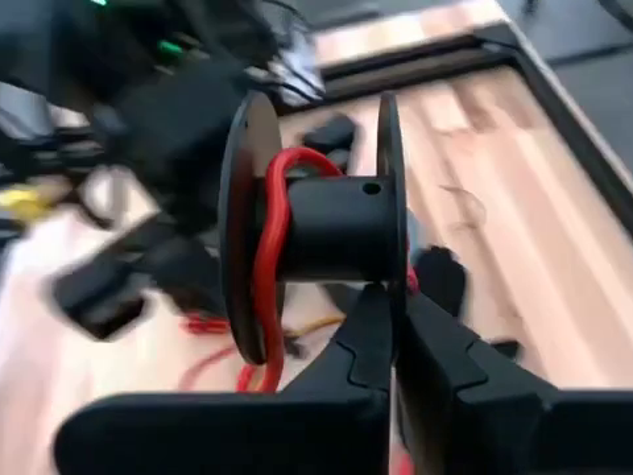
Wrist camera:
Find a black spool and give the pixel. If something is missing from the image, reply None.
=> (326, 231)
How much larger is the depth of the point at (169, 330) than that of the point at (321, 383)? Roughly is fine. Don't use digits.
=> Four hundred thirteen millimetres
